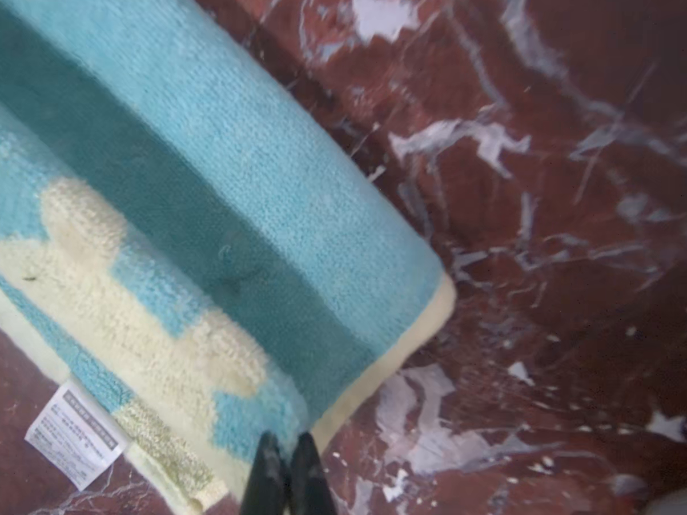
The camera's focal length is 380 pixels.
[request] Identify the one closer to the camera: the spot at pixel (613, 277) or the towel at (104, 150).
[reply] the towel at (104, 150)
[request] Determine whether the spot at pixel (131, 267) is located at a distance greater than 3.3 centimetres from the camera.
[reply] yep
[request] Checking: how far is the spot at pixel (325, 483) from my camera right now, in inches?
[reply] 3.1 inches
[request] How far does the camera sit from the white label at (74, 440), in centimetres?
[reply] 13.9 centimetres
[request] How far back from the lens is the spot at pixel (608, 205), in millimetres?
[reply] 136 millimetres
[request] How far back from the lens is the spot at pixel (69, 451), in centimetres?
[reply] 14.1 centimetres
